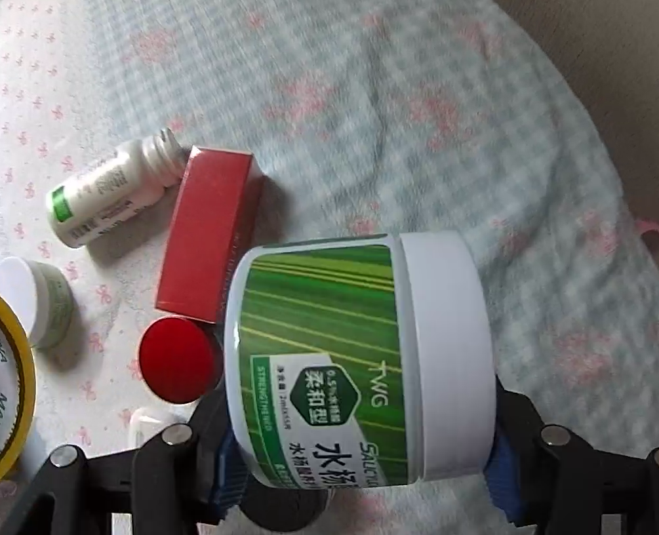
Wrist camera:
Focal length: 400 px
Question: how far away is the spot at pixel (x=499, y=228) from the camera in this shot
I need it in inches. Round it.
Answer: 10 in

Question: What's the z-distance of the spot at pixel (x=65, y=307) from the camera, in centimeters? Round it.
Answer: 26 cm

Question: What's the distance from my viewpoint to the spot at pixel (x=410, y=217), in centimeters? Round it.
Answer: 25 cm

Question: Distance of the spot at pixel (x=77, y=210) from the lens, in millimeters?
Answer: 231 mm

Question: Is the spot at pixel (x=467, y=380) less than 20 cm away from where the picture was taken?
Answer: yes

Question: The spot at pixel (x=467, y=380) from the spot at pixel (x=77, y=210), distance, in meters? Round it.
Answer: 0.26 m

